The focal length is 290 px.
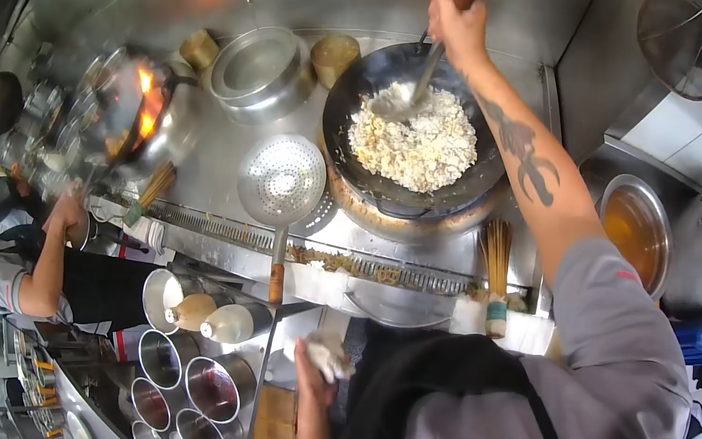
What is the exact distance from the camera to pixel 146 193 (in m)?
0.855

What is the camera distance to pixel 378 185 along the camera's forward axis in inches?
25.75

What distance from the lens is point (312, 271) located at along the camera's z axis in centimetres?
70.7

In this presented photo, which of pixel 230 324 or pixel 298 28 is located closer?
pixel 230 324

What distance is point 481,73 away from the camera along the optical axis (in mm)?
295

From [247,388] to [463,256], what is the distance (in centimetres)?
68.6

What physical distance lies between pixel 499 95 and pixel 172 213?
1043mm

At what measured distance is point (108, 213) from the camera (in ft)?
2.985

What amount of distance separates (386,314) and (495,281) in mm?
267

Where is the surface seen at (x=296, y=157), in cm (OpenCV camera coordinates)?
(-15.3, -17.3, 79.3)

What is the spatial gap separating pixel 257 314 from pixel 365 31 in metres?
0.992

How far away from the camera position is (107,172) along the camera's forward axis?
2.609ft

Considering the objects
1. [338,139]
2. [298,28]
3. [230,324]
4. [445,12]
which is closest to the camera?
[445,12]

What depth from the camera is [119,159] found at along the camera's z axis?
2.657ft

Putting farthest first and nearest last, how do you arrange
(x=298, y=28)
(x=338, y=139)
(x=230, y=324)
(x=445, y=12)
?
(x=298, y=28)
(x=338, y=139)
(x=230, y=324)
(x=445, y=12)

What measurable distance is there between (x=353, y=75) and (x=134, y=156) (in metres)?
0.847

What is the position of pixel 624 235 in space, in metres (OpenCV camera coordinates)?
(0.780, 0.043, 0.554)

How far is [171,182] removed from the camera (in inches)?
35.62

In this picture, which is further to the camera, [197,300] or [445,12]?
[197,300]

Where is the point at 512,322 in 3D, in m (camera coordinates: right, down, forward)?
(0.378, 0.243, 0.578)

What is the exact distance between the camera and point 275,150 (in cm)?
78.8

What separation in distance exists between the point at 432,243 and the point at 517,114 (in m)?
0.496

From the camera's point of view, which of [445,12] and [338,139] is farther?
[338,139]
